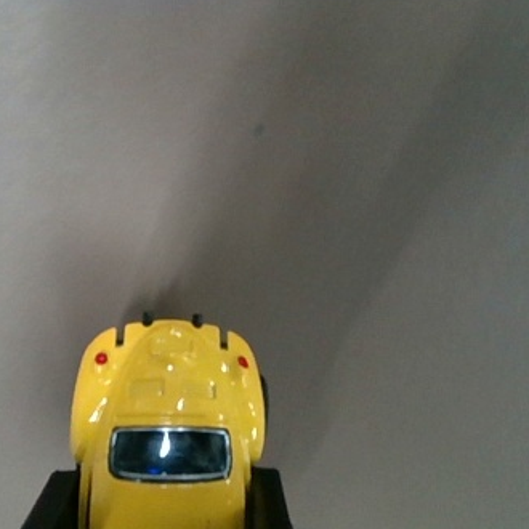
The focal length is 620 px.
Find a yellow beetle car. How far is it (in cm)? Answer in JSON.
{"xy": [167, 436], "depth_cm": 13.6}
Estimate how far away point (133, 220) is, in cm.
16.4
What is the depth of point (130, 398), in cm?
13.9
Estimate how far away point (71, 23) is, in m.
0.145
